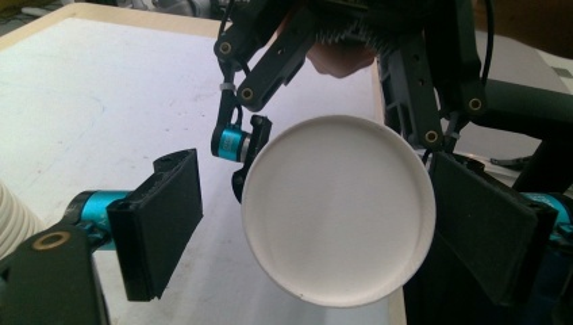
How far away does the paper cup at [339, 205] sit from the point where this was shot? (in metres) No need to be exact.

0.08 m

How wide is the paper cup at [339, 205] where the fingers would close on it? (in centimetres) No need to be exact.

5 cm

